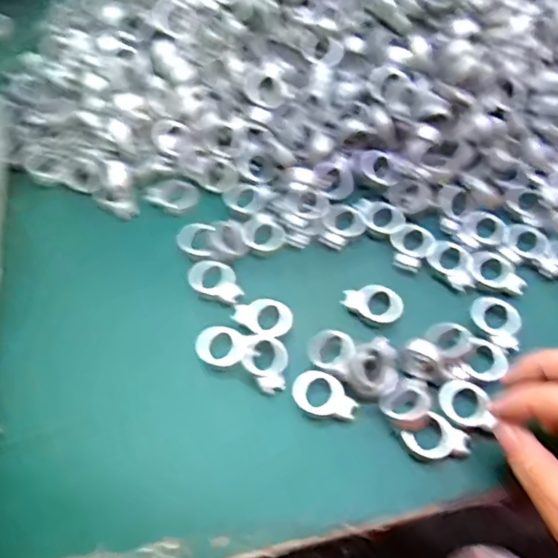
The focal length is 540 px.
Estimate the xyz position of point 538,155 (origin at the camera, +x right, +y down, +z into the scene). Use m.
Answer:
(0.188, -0.089, 0.394)

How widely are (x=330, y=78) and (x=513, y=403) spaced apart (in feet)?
0.897

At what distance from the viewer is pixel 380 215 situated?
0.390 meters

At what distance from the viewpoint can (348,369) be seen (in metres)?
0.316

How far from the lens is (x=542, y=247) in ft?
1.219

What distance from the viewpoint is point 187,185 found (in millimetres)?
405

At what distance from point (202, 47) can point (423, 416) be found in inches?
12.58

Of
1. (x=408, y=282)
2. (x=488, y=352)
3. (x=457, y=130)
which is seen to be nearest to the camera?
(x=488, y=352)

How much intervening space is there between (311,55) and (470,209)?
0.171 metres

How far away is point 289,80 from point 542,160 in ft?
0.647

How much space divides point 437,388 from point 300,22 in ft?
0.946

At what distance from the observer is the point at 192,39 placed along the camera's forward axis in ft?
1.395

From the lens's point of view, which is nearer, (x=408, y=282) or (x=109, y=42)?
(x=408, y=282)

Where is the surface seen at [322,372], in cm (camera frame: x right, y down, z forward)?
(2.6, 5.6, 32.5)

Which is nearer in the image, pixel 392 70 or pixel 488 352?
pixel 488 352

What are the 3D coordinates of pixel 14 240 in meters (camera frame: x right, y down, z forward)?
(-0.186, -0.027, 0.384)

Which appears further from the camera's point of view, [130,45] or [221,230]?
[130,45]

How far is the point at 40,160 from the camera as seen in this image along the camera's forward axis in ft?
1.368

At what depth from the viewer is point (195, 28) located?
1.382ft

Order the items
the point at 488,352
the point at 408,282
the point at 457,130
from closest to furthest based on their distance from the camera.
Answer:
the point at 488,352 < the point at 408,282 < the point at 457,130

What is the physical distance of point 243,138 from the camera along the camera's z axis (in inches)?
16.30

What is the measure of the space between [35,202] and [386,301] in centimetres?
26.4

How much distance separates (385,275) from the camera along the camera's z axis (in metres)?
0.367
